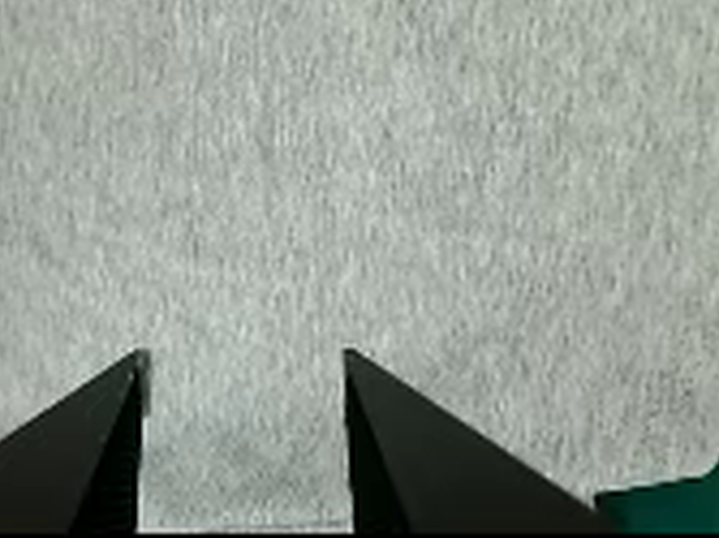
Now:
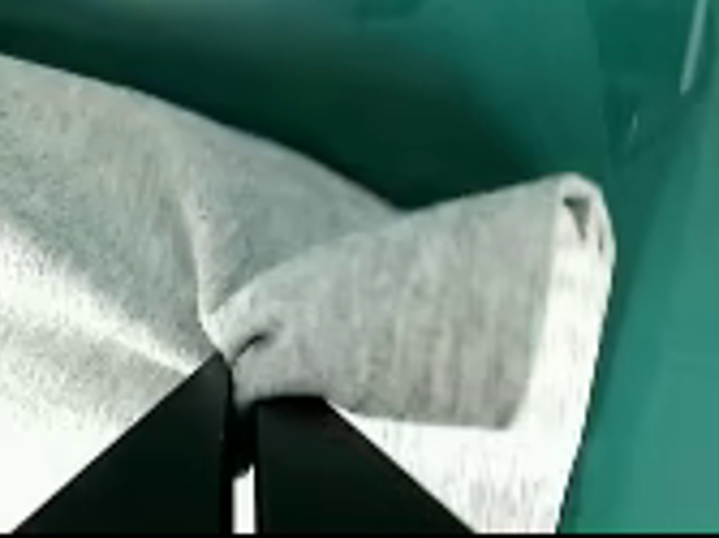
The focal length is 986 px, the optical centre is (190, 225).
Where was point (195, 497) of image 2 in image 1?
on the gripper
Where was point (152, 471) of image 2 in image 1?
on the gripper
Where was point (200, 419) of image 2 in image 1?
on the gripper
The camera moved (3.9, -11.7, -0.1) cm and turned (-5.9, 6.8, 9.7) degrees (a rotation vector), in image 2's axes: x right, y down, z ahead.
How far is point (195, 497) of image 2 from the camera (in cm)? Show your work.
Same point in image 1: it moves with the camera, so can't triangulate
Depth by eye ≈ 11.5 cm
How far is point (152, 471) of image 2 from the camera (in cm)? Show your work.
Same point in image 1: it moves with the camera, so can't triangulate
Depth by eye ≈ 11.8 cm
